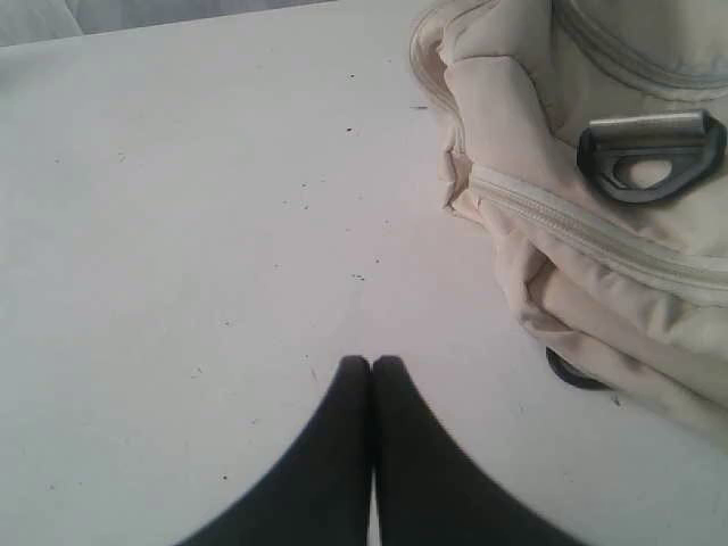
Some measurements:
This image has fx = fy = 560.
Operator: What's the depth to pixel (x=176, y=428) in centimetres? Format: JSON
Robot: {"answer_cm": 26.4}
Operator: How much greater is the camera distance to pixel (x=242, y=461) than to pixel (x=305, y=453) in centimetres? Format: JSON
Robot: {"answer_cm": 16.7}
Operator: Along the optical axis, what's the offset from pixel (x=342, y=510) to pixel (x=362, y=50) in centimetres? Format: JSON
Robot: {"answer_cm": 48.6}
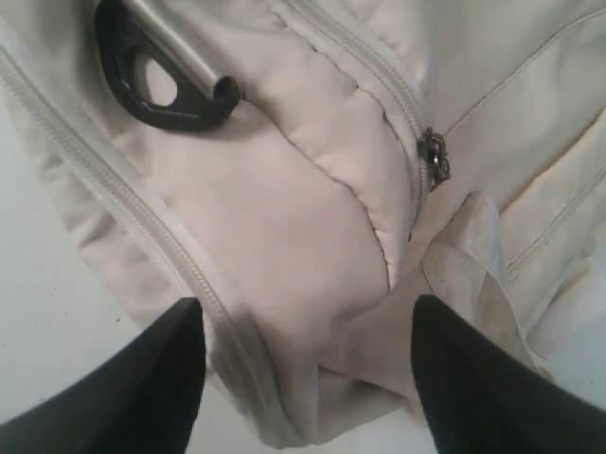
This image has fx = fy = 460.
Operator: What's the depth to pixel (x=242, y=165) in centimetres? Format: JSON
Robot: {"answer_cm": 14.2}
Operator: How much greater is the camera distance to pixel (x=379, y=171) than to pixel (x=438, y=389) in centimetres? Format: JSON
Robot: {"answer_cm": 4.3}
